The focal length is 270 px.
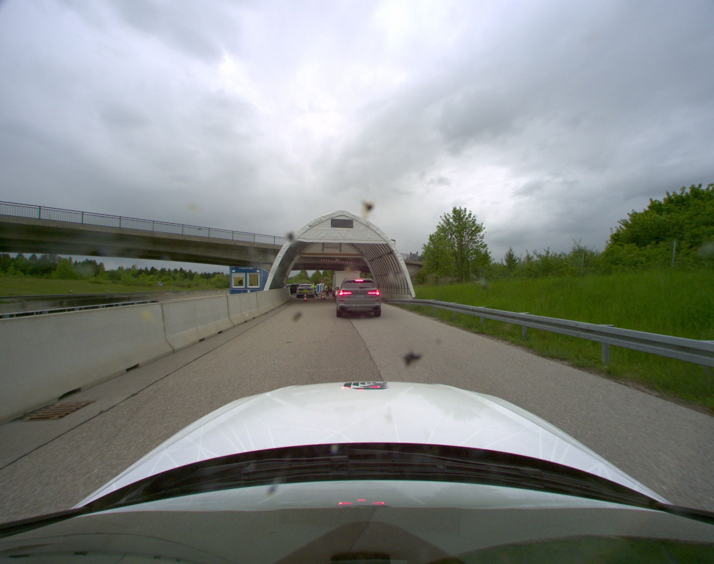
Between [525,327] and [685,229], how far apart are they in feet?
47.7

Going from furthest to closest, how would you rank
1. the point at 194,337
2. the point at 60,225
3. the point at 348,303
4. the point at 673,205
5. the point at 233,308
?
1. the point at 60,225
2. the point at 673,205
3. the point at 348,303
4. the point at 233,308
5. the point at 194,337

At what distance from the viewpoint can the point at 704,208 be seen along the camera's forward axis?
13.8m

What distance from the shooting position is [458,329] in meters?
8.51

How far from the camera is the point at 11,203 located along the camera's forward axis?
2180 cm

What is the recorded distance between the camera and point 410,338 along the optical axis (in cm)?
713

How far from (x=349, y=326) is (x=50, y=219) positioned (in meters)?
33.5

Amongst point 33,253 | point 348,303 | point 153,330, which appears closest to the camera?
point 153,330

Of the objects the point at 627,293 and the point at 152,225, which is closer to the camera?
the point at 627,293

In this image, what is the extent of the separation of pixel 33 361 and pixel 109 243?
3151 centimetres

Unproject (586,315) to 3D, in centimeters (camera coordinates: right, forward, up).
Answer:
(612, 729, -95)

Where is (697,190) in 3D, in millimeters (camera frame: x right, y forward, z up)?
(18939, 15090, 4984)

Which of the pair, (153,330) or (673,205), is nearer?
(153,330)

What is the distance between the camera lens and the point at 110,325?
4.68 metres

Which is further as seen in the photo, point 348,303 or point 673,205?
point 673,205

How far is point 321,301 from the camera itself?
73.7 ft

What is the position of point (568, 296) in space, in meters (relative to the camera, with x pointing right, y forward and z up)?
(6.81, 8.81, -0.53)

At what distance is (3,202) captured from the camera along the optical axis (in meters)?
21.5

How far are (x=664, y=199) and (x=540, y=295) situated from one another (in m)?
15.0

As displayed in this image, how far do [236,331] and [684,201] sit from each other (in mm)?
24949

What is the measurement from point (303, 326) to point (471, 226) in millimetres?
30704

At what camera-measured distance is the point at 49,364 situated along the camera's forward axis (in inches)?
143

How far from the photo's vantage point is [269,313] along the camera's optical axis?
13.9 metres
